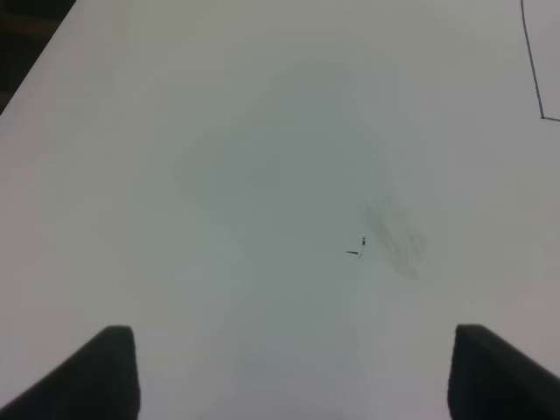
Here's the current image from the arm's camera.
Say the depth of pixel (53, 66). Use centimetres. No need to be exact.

50 cm

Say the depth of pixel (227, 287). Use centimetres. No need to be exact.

38 cm

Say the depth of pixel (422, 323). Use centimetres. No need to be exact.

38 cm

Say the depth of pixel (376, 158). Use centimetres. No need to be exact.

46 cm

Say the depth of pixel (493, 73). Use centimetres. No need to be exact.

54 cm

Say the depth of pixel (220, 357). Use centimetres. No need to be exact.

36 cm

